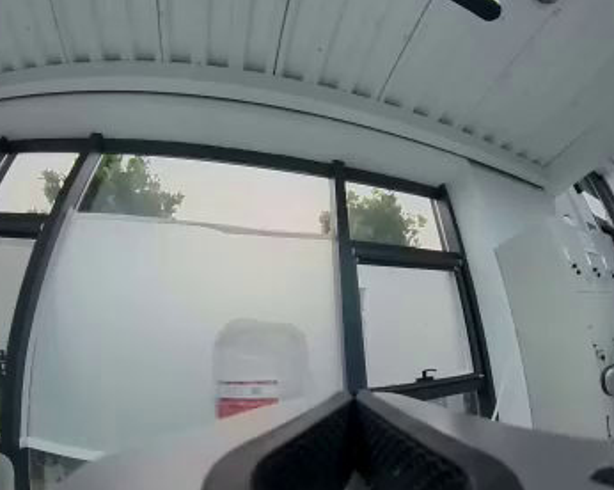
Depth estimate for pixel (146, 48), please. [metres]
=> Roughly 1.38 m.
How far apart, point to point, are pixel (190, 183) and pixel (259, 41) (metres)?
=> Roughly 0.96 m.
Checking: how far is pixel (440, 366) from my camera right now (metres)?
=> Roughly 1.36 m.
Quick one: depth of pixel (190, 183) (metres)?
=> Roughly 1.64 m.
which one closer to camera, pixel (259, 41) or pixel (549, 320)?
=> Pixel (549, 320).
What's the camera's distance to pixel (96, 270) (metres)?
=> Roughly 1.28 m.
